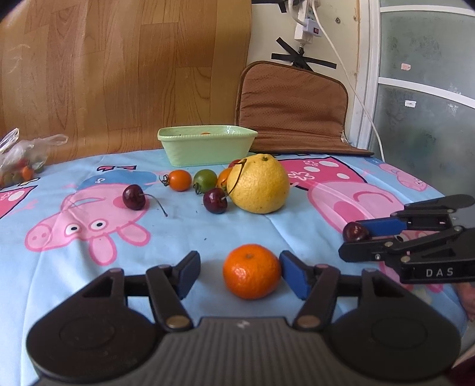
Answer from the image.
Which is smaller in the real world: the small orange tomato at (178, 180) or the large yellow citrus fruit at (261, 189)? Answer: the small orange tomato
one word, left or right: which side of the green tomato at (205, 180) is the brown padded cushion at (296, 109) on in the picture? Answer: right
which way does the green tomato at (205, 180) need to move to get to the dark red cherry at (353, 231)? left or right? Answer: right
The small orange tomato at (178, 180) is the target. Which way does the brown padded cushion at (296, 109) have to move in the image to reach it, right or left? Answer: left
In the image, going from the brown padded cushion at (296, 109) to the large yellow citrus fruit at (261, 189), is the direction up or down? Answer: down
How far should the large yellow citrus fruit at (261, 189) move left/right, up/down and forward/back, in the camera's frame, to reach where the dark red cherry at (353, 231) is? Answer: 3.3 inches right, 1.5 inches down and 1.2 inches back
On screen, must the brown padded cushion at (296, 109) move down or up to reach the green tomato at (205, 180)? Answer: down
